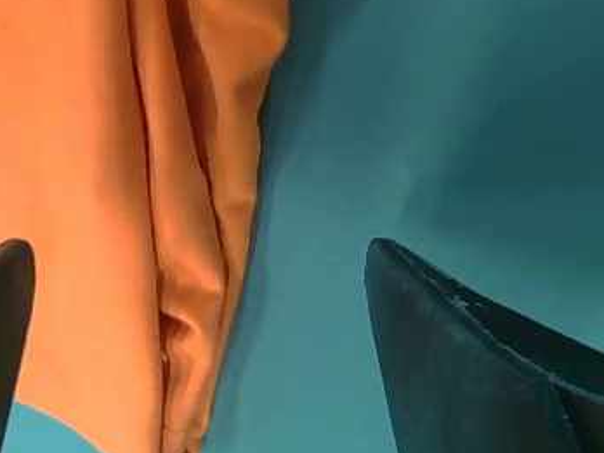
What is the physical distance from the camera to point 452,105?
147 millimetres

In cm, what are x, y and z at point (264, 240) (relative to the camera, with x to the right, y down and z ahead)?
(-1.1, 0.4, 18.7)

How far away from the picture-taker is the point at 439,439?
0.366 feet

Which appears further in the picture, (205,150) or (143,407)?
(143,407)

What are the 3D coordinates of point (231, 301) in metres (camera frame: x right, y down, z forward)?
(-0.020, 0.021, 0.194)

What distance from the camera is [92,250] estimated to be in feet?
0.579

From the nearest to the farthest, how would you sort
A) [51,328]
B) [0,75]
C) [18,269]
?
1. [18,269]
2. [0,75]
3. [51,328]

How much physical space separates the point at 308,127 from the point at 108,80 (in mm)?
49

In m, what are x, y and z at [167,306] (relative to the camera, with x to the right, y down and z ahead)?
(-0.037, 0.022, 0.185)

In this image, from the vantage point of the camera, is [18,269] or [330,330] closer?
[18,269]

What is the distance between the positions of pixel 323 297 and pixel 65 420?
0.114m

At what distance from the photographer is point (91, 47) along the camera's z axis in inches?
5.57

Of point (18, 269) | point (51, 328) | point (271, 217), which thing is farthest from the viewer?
point (51, 328)

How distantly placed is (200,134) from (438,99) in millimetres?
55

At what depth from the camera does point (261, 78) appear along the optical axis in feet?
0.494

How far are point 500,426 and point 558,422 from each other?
1.4cm

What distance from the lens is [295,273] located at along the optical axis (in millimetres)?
188

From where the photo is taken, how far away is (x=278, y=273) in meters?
0.191

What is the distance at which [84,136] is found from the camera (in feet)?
0.513

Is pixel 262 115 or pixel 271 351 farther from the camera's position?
pixel 271 351

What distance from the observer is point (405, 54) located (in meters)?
0.146

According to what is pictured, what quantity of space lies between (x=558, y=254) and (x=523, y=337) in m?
0.061
